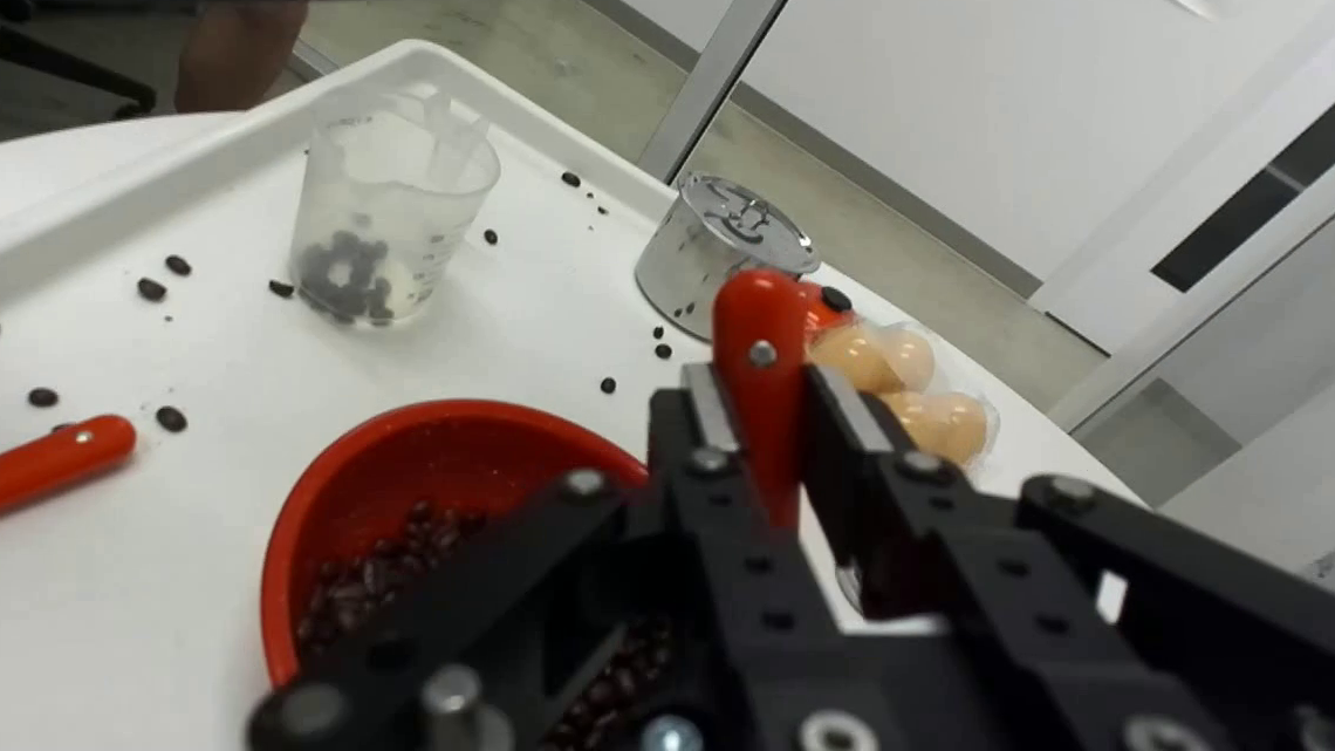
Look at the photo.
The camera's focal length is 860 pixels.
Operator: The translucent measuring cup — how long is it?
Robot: 0.119m
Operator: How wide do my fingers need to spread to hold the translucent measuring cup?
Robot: 0.070m
